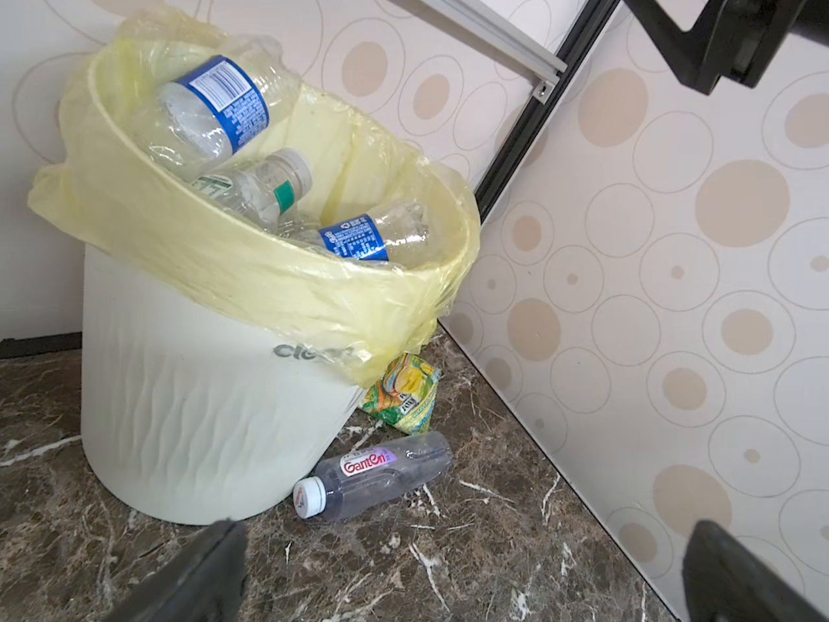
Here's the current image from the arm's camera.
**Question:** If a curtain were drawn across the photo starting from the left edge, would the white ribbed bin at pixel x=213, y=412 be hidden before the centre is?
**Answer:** Yes

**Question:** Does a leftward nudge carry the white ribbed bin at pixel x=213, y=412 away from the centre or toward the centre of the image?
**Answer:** Away from the centre

